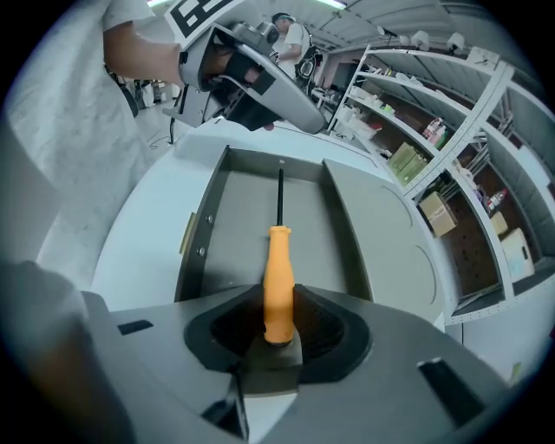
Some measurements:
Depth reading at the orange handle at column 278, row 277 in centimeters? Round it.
Roughly 10 cm from the viewpoint.
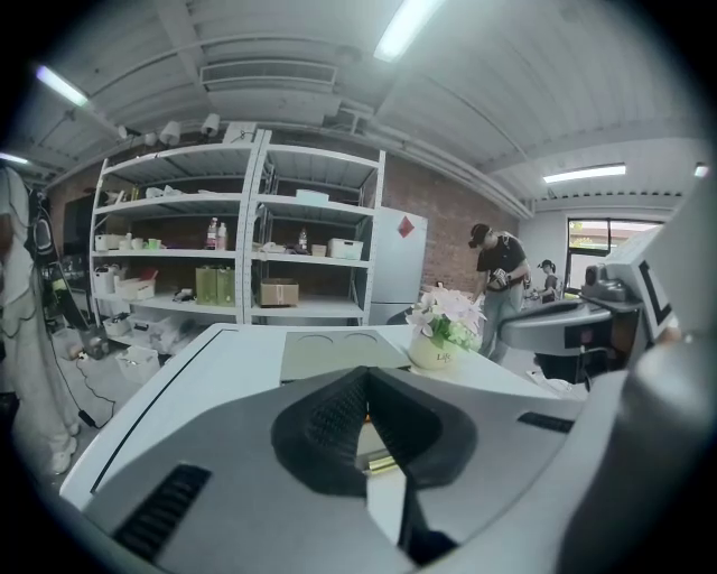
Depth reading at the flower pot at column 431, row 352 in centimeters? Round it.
Roughly 36 cm from the viewpoint.
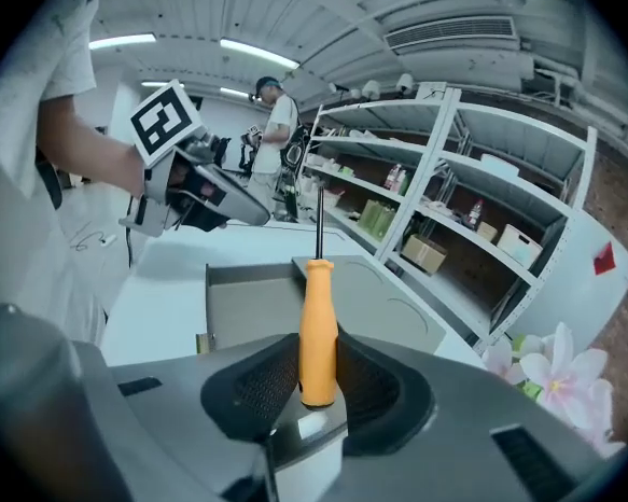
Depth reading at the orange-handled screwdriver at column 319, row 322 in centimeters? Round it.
Roughly 10 cm from the viewpoint.
